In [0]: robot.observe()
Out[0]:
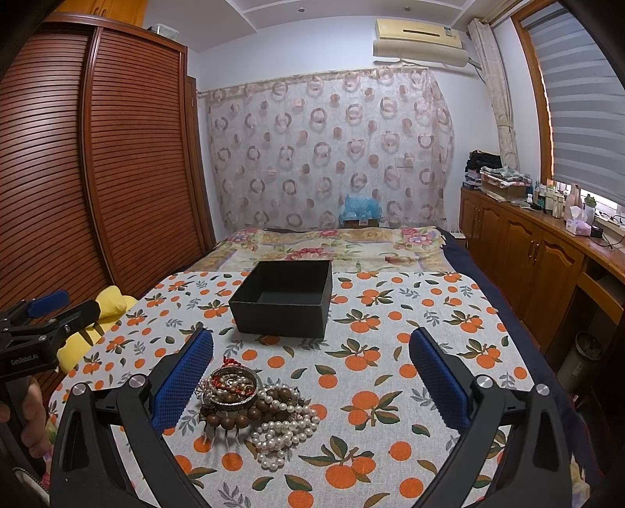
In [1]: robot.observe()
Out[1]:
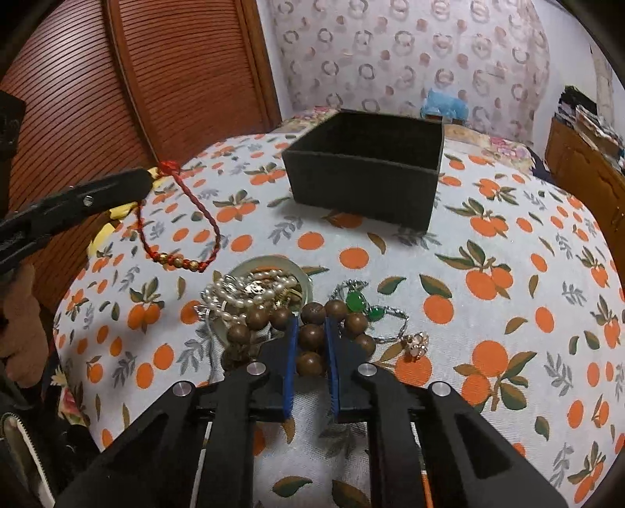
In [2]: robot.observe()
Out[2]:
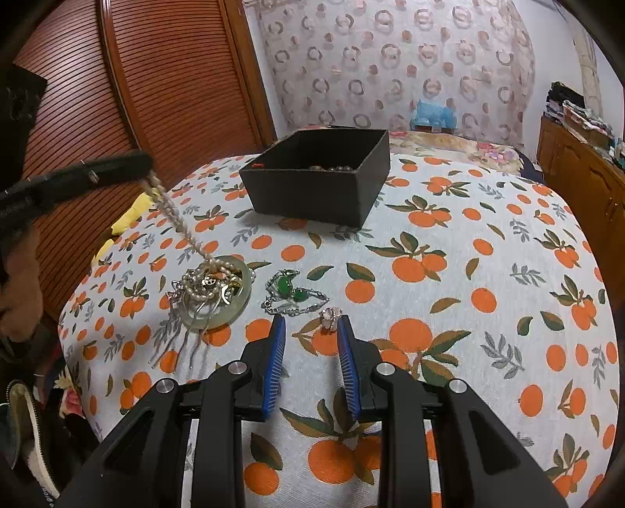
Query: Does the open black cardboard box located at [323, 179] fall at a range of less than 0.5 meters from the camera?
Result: Yes
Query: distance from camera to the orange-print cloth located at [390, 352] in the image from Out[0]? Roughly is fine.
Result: Relative to the camera, the orange-print cloth located at [390, 352] in the image from Out[0] sits at a depth of 0.3 meters.
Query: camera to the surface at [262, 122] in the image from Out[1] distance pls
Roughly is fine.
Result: The picture puts the surface at [262, 122] in the image from Out[1] at a depth of 1.2 meters.
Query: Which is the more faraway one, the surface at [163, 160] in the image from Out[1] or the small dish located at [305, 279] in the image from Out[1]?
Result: Given the surface at [163, 160] in the image from Out[1] and the small dish located at [305, 279] in the image from Out[1], the farther one from the lens is the surface at [163, 160] in the image from Out[1].
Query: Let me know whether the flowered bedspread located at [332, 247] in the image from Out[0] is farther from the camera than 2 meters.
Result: No
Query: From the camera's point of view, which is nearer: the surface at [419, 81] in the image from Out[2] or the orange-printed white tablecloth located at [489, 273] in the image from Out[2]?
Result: Of the two, the surface at [419, 81] in the image from Out[2] and the orange-printed white tablecloth located at [489, 273] in the image from Out[2], the one nearest the camera is the orange-printed white tablecloth located at [489, 273] in the image from Out[2].
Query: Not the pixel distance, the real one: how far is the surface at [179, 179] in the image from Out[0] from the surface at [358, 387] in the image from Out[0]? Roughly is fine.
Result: The surface at [358, 387] in the image from Out[0] lies at a distance from the surface at [179, 179] in the image from Out[0] of about 1.4 meters.
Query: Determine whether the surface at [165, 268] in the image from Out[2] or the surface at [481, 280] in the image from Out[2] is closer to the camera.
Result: Between the surface at [481, 280] in the image from Out[2] and the surface at [165, 268] in the image from Out[2], the nearer to the camera turns out to be the surface at [481, 280] in the image from Out[2].
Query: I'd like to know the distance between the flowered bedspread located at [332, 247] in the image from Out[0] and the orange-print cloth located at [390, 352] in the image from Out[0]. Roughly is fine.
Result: Measured in 3D, the distance from the flowered bedspread located at [332, 247] in the image from Out[0] to the orange-print cloth located at [390, 352] in the image from Out[0] is 1.1 meters.
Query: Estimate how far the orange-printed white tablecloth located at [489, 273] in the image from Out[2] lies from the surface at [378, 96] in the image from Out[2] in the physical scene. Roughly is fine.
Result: The surface at [378, 96] in the image from Out[2] and the orange-printed white tablecloth located at [489, 273] in the image from Out[2] are 2.0 meters apart.
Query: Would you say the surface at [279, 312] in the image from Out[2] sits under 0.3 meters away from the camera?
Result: Yes
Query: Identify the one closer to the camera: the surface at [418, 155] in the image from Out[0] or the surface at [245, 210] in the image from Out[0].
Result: Of the two, the surface at [418, 155] in the image from Out[0] and the surface at [245, 210] in the image from Out[0], the one nearest the camera is the surface at [418, 155] in the image from Out[0].
